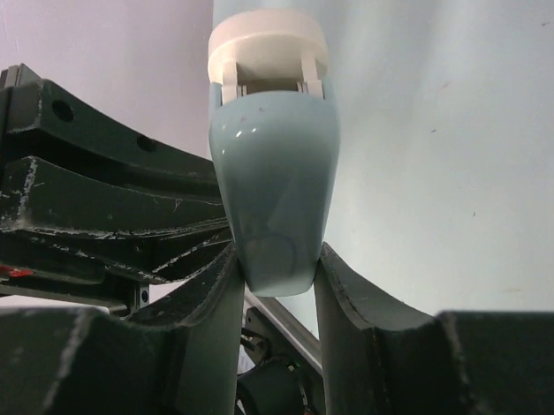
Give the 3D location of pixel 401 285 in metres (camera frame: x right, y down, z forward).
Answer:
(0.088, 0.055, 0.242)

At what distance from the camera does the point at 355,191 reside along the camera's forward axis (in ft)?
0.879

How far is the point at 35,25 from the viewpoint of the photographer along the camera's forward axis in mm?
370

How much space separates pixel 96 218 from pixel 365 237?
0.197 metres

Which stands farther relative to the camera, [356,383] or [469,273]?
[469,273]

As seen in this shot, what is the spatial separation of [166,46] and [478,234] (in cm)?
42.6

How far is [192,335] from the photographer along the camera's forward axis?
6.3 cm

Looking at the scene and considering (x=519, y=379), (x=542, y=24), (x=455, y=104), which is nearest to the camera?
(x=519, y=379)

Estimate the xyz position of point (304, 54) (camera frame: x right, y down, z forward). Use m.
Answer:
(0.007, -0.037, 0.082)

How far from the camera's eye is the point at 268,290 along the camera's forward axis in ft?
0.433

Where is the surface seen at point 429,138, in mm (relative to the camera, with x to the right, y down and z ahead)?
(95, -43, 211)

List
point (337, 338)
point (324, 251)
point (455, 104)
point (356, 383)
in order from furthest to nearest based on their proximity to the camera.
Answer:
point (455, 104), point (324, 251), point (337, 338), point (356, 383)

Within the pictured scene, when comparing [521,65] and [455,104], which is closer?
[521,65]

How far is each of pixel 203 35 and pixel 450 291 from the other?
0.433 meters

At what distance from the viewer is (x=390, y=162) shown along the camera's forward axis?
0.781 feet

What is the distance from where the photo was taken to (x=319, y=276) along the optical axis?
0.124m

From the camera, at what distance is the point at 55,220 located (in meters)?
0.106

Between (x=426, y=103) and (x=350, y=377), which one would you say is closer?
(x=350, y=377)

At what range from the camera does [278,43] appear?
3.16 inches

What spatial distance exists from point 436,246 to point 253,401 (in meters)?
0.214

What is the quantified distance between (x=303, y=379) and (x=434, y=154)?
0.815 feet

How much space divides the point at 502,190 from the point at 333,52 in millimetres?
163

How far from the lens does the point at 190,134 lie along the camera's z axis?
515mm
